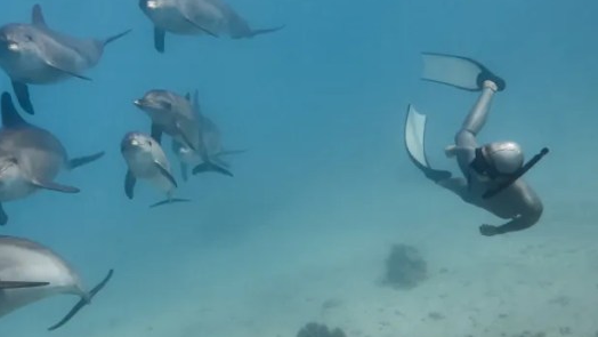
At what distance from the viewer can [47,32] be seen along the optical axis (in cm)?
606

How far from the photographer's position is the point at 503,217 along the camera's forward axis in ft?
14.3

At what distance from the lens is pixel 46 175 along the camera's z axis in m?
5.17

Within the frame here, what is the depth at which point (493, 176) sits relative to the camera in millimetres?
3575

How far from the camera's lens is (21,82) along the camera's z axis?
5.94 meters

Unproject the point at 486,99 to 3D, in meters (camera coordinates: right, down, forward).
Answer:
(1.76, -0.64, 5.37)

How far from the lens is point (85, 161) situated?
596 centimetres

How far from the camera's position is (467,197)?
4480 mm

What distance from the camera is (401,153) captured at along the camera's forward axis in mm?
38125

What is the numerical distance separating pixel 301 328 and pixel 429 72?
701cm

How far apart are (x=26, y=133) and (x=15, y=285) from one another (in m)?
2.72

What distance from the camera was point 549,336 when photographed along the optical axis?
937cm

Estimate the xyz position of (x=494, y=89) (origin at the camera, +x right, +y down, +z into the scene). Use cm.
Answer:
(193, -77, 565)

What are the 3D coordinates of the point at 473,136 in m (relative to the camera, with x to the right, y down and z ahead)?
(1.46, -0.26, 4.77)

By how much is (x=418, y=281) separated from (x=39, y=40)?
11.1 meters

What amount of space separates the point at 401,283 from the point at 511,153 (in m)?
11.0
